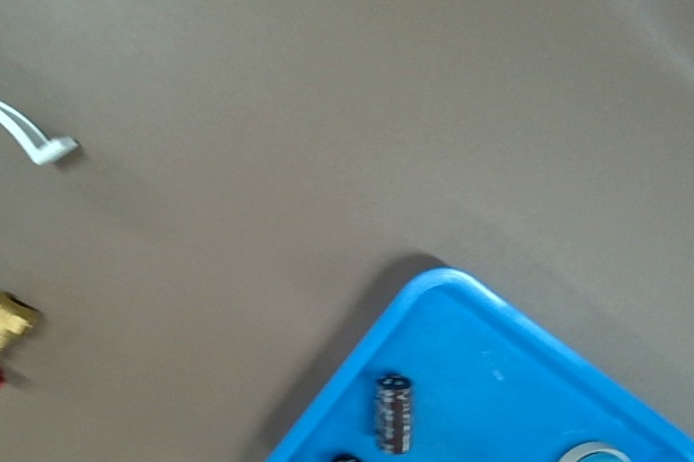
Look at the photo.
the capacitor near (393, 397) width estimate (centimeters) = 2.9
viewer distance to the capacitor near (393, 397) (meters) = 0.416
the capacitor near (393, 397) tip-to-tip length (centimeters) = 6.5
